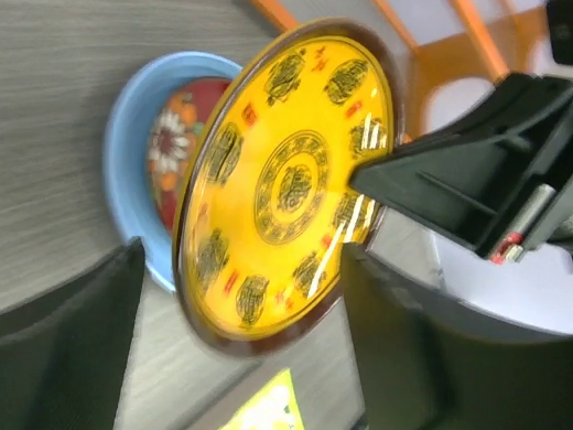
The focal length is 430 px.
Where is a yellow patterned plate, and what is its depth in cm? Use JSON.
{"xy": [268, 211], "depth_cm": 19.4}
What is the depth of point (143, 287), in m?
0.311
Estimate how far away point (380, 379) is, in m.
0.100
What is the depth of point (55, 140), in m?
0.276
